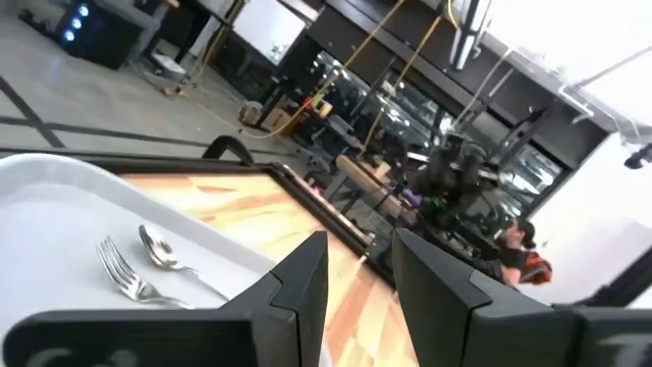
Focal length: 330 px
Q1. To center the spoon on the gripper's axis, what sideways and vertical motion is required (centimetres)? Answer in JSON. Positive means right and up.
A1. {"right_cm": -19.3, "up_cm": -12.8}

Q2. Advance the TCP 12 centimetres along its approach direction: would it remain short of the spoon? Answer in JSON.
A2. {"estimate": true}

